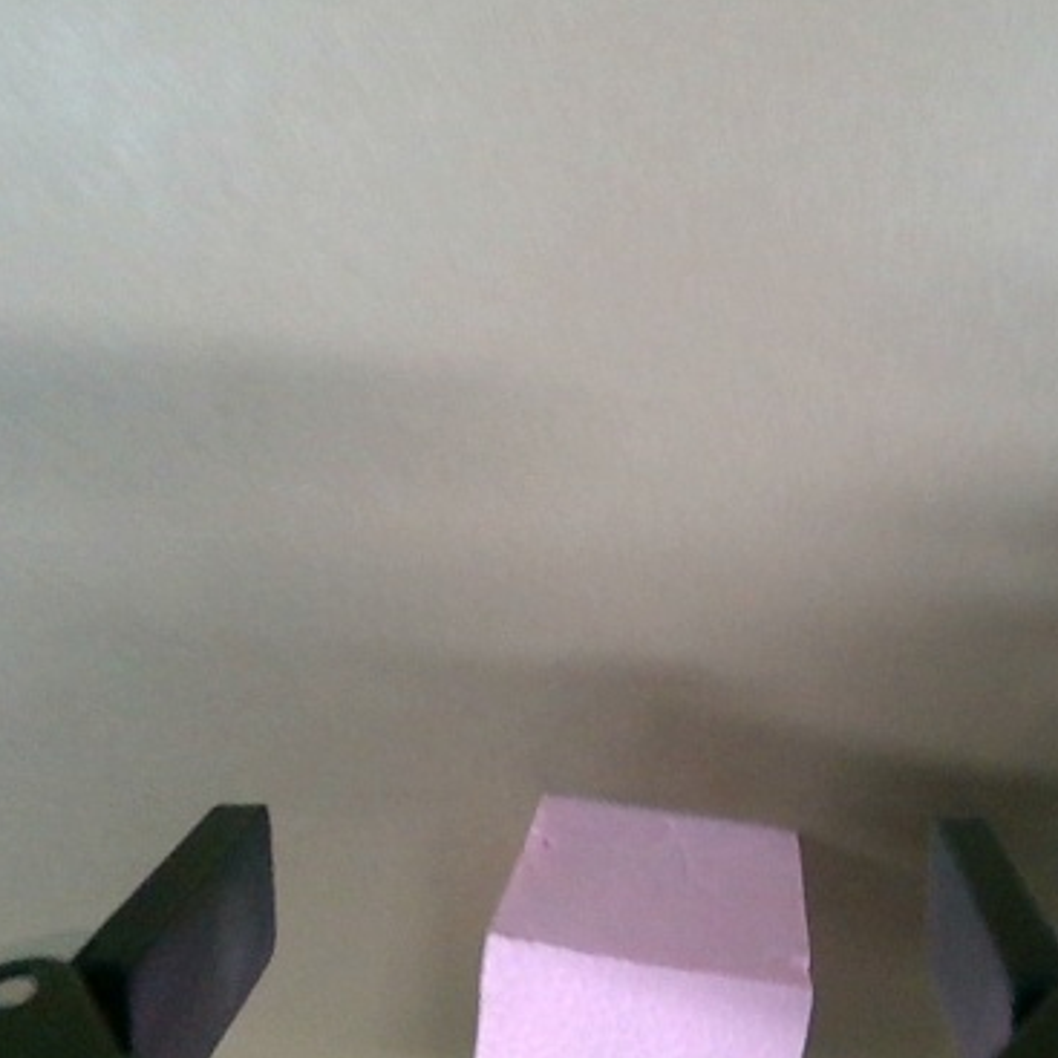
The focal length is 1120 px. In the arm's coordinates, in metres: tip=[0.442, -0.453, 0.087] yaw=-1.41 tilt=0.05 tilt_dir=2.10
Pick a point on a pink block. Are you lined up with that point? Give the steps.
Pink block: at (647, 955)
Going straight down, the gripper lands at: (645, 679)
Error right in the image ≈ 0.004 m
Error up in the image ≈ -0.033 m
Image right, in the arm's axes = (cos(yaw), sin(yaw)) = (cos(-1.41), sin(-1.41)) = (0.160, -0.987)
Image up, in the arm's axes = (-sin(yaw), cos(yaw)) = (0.987, 0.160)
Move = error right × image right + error up × image up = 0.004 × (0.160, -0.987) + (-0.033) × (0.987, 0.160) = (-0.032, -0.009) m
Target = tip + move = (0.442, -0.453) + (-0.032, -0.009) = (0.410, -0.462) m
Length of the move = √((-0.032)² + (-0.009)²) = 0.033 m
Lined up (within 0.02 m)? 0.033 ≥ 0.02, so no
